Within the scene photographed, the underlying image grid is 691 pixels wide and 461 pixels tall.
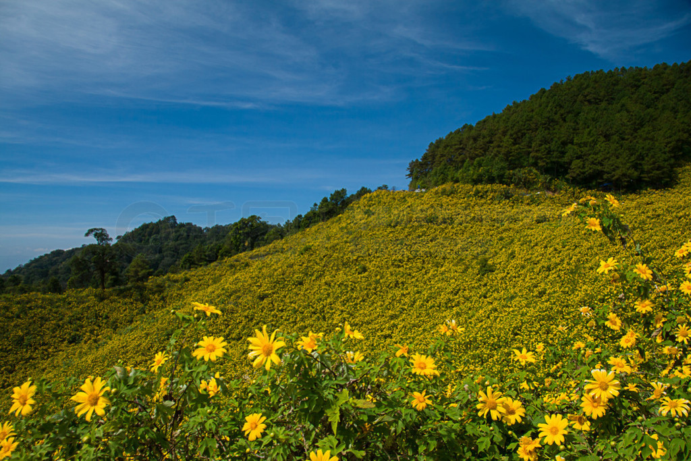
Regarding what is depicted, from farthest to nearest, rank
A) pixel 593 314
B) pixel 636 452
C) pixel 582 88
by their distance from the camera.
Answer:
pixel 582 88 > pixel 593 314 > pixel 636 452

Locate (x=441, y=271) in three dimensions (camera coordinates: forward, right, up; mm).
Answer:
(10172, 2832, -1212)

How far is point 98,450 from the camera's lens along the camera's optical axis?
3.29ft

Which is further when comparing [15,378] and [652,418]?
[15,378]

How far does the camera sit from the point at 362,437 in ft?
3.73

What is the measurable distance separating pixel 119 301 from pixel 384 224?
1087cm

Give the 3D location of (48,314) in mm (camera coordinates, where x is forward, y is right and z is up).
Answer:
(12141, -10424, -2965)

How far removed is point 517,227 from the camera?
11.9 metres

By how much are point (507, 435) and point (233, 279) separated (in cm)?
1307

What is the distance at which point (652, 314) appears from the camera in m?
1.76

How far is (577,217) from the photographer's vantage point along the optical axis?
6.03ft

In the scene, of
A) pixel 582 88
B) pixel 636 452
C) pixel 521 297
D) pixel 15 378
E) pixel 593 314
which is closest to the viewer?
pixel 636 452

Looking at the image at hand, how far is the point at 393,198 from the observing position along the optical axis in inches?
677

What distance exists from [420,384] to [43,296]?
1666 cm

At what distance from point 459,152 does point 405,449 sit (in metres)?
23.0

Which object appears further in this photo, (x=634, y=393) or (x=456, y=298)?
(x=456, y=298)

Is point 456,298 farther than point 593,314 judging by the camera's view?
Yes

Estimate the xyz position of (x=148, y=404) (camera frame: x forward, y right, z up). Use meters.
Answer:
(1.11, -0.64, -0.56)

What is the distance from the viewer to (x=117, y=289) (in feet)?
45.8

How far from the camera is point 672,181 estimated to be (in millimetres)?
14141

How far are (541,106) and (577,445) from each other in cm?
2633

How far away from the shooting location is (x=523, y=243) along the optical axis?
1048 centimetres

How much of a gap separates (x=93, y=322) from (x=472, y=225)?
1397 cm
